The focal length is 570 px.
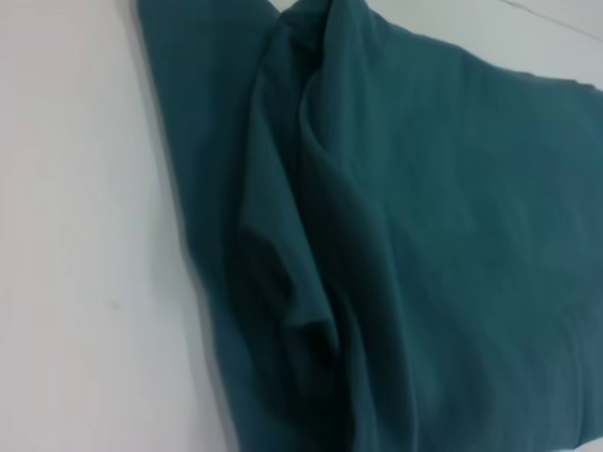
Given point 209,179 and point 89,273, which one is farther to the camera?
point 209,179

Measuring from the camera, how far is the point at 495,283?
0.902ft

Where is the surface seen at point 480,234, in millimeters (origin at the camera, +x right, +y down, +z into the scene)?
(92, 2, 286)

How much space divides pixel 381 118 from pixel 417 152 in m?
0.030

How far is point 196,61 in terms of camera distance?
0.239m

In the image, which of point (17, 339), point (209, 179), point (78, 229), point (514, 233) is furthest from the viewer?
point (514, 233)

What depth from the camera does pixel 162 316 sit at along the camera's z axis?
193 mm

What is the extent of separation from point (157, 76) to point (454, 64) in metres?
0.164

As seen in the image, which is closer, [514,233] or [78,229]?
[78,229]

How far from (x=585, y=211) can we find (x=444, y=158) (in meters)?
0.130

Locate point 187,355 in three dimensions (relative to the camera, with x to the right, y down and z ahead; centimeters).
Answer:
(-3.6, 4.2, 19.2)

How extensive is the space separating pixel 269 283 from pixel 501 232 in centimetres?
14.9

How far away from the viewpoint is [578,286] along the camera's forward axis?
0.317 meters

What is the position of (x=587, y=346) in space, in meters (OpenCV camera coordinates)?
(0.147, 0.059, 0.292)

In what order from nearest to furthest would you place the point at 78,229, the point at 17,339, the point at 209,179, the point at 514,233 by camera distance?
the point at 17,339
the point at 78,229
the point at 209,179
the point at 514,233

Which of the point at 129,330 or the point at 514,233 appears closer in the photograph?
the point at 129,330

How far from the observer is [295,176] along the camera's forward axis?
0.224 metres

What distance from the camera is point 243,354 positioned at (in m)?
0.199

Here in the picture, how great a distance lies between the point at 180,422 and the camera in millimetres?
182

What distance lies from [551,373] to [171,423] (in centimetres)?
17.6

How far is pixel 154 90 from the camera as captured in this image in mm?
230

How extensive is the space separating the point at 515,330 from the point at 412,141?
0.100 meters

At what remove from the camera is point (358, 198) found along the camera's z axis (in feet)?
0.708
